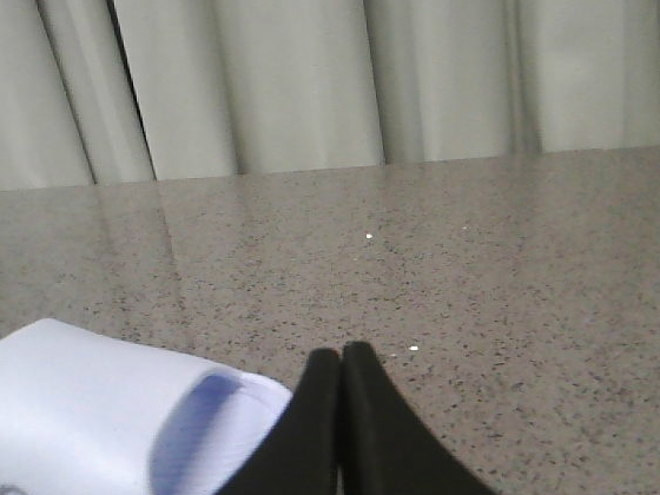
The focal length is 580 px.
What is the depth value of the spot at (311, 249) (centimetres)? 44 cm.
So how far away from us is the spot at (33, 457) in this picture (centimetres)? 19 cm.
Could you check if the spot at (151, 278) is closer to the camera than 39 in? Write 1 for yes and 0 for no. 1
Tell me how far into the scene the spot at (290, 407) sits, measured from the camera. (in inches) 4 in.
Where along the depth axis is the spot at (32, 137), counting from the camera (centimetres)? 68 cm.
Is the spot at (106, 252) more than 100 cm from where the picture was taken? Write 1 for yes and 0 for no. 0
